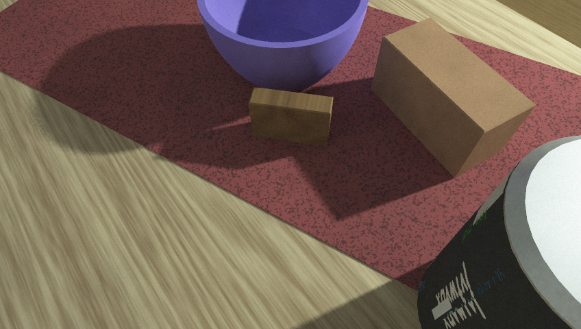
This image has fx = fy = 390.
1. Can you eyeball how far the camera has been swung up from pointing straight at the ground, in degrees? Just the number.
33
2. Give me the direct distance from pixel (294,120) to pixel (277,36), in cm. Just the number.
10.3
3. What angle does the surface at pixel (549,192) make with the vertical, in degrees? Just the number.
90
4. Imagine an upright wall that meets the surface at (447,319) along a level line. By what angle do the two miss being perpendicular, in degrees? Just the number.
90
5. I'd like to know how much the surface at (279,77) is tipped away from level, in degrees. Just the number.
72
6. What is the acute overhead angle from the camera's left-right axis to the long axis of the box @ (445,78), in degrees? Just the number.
60
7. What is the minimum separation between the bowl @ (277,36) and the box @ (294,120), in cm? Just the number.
1.0
